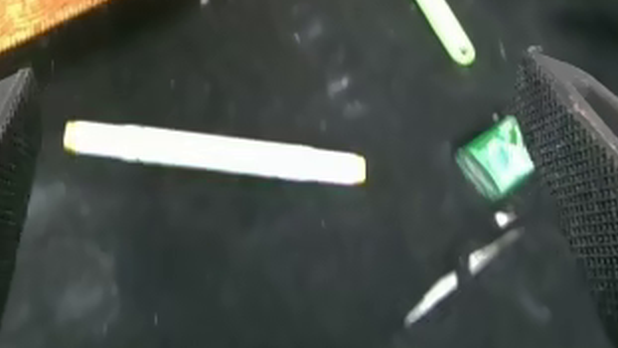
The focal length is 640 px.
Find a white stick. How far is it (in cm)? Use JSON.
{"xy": [152, 146], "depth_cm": 32.2}
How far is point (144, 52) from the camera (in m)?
0.350
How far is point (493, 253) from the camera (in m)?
0.335
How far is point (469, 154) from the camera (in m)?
0.339
